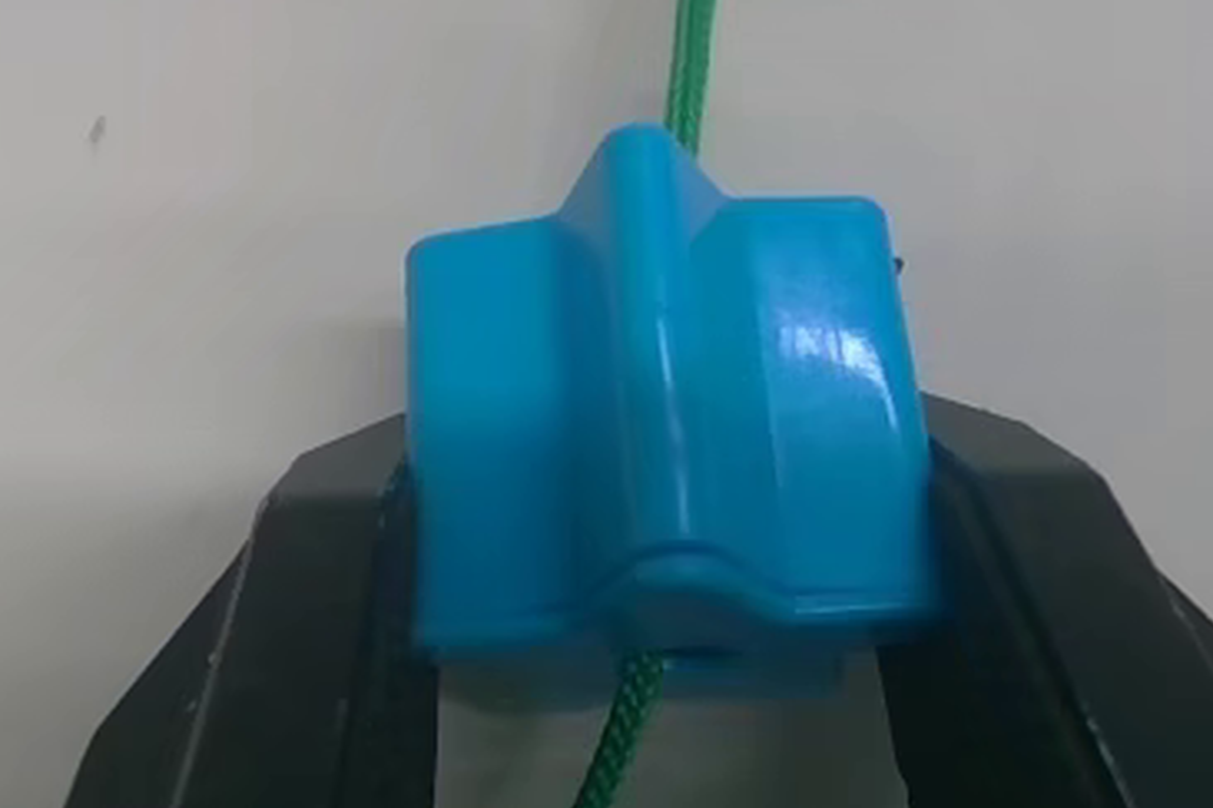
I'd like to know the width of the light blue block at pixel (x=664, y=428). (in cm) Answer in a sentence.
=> I'd estimate 3.2 centimeters.
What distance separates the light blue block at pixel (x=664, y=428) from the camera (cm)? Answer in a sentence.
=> I'd estimate 7.5 centimeters.
